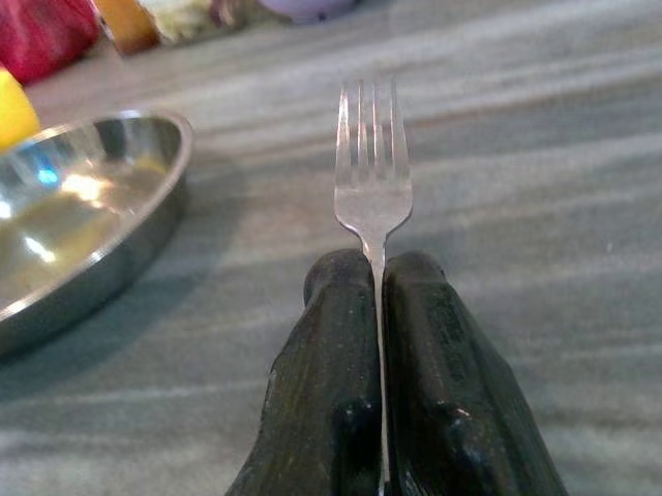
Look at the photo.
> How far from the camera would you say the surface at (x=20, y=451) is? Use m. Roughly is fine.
Approximately 0.12m.
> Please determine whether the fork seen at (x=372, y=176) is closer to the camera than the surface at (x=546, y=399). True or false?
False
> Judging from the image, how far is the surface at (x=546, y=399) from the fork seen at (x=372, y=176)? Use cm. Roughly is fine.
I'd say 8cm.
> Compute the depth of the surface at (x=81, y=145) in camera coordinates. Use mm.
Roughly 216mm from the viewpoint.
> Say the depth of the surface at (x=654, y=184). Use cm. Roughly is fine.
13cm.
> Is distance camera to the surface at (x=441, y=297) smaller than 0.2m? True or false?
True
